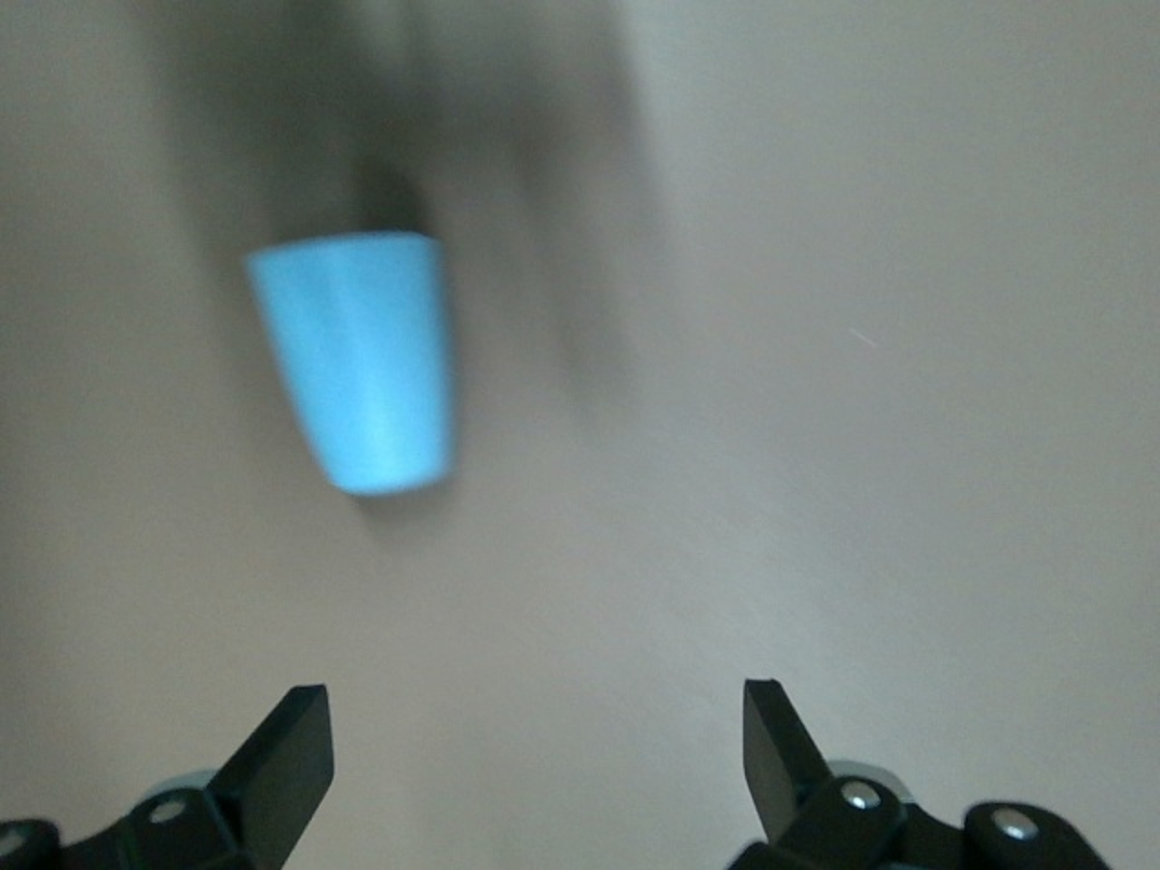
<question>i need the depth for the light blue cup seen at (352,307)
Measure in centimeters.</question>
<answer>Somewhere near 28.7 centimeters.</answer>
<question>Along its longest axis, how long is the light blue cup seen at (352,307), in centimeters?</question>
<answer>Looks like 11.0 centimeters.</answer>
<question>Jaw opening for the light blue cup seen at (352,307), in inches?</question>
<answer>It measures about 2.8 inches.</answer>
